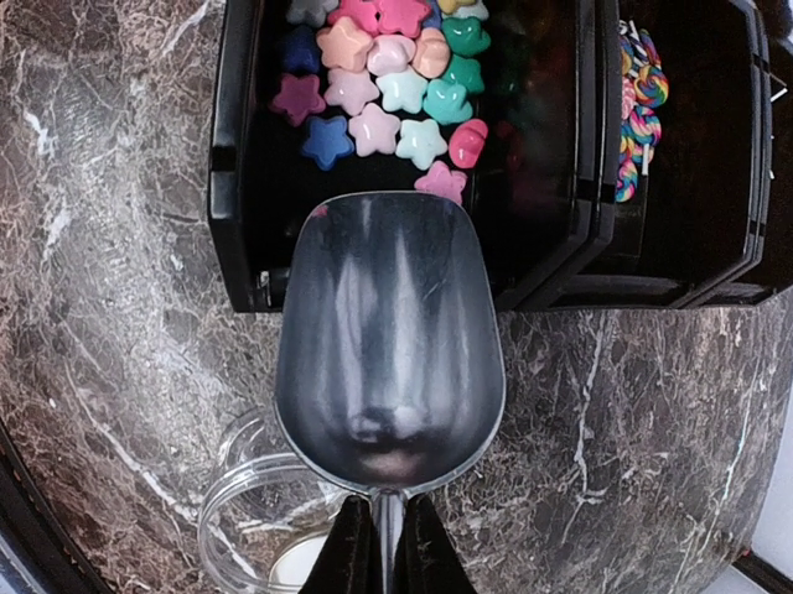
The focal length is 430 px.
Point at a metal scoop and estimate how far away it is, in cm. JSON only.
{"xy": [389, 380], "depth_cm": 10.2}
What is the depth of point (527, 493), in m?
0.251
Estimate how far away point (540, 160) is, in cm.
14.4
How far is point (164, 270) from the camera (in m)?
0.175
